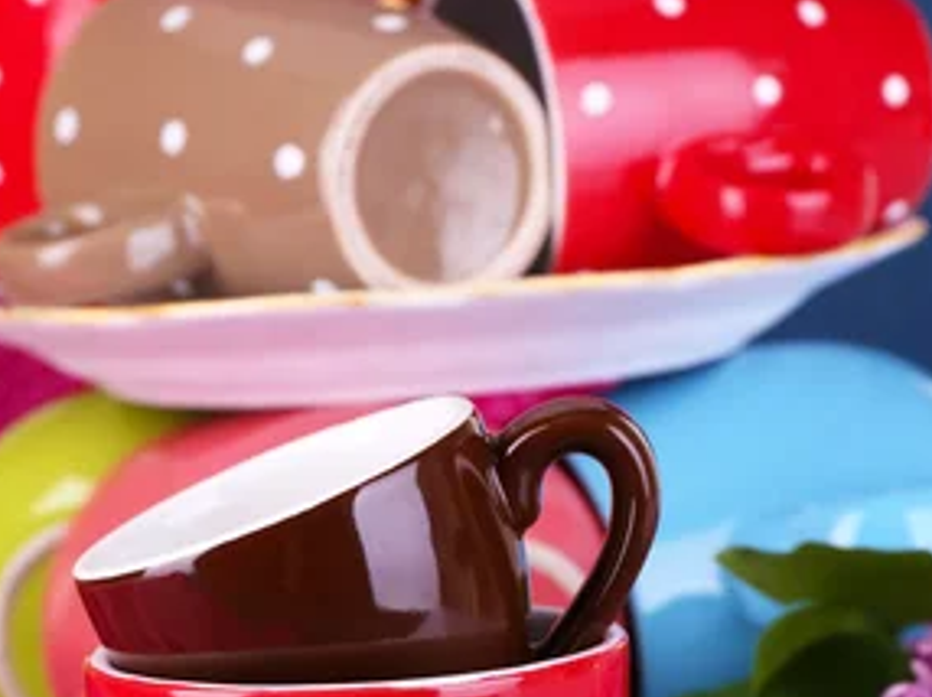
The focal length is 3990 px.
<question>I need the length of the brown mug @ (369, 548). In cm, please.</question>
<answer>9.1cm</answer>
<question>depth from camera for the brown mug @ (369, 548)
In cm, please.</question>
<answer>61.9cm</answer>
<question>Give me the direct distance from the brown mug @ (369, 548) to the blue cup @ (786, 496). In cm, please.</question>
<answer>20.6cm</answer>
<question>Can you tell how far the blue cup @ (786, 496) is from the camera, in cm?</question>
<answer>81.0cm</answer>
